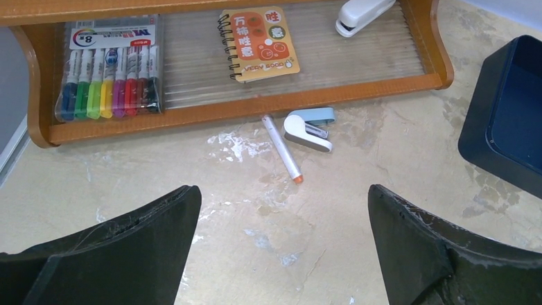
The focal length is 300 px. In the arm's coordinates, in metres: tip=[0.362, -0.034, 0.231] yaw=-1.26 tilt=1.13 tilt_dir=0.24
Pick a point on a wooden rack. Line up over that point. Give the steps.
Wooden rack: pixel (35, 10)
Going straight down, the gripper lands at: (263, 214)
Gap right in the image ~ -0.173 m
Gap up in the image ~ 0.130 m
Image right, in the arm's axes = (cos(yaw), sin(yaw)) = (cos(-1.26), sin(-1.26)) = (0.306, -0.952)
Image up, in the arm's axes = (-sin(yaw), cos(yaw)) = (0.952, 0.306)
Move = gap right * image right + gap up * image up = -0.173 * (0.306, -0.952) + 0.130 * (0.952, 0.306) = (0.071, 0.204) m
Target = tip + move = (0.362, -0.034) + (0.071, 0.204) = (0.433, 0.170) m
Distance to move = sqrt(0.071**2 + 0.204**2) = 0.216 m
Lined up already (within 0.02 m)? 0.216 >= 0.02, so no
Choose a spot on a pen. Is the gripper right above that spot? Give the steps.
Pen: pixel (294, 172)
Going straight down, the gripper lands at: (263, 214)
Gap right in the image ~ 0.036 m
Gap up in the image ~ 0.049 m
Image right, in the arm's axes = (cos(yaw), sin(yaw)) = (cos(-1.26), sin(-1.26)) = (0.306, -0.952)
Image up, in the arm's axes = (-sin(yaw), cos(yaw)) = (0.952, 0.306)
Move = gap right * image right + gap up * image up = 0.036 * (0.306, -0.952) + 0.049 * (0.952, 0.306) = (0.058, -0.019) m
Target = tip + move = (0.362, -0.034) + (0.058, -0.019) = (0.420, -0.053) m
Distance to move = sqrt(0.058**2 + (-0.019)**2) = 0.061 m
Lined up (within 0.02 m)? 0.061 >= 0.02, so no
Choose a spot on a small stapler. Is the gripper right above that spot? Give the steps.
Small stapler: pixel (362, 10)
Going straight down, the gripper lands at: (263, 214)
Gap right in the image ~ 0.112 m
Gap up in the image ~ 0.249 m
Image right, in the arm's axes = (cos(yaw), sin(yaw)) = (cos(-1.26), sin(-1.26)) = (0.306, -0.952)
Image up, in the arm's axes = (-sin(yaw), cos(yaw)) = (0.952, 0.306)
Move = gap right * image right + gap up * image up = 0.112 * (0.306, -0.952) + 0.249 * (0.952, 0.306) = (0.271, -0.030) m
Target = tip + move = (0.362, -0.034) + (0.271, -0.030) = (0.633, -0.064) m
Distance to move = sqrt(0.271**2 + (-0.030)**2) = 0.273 m
Lined up (within 0.02 m)? 0.273 >= 0.02, so no
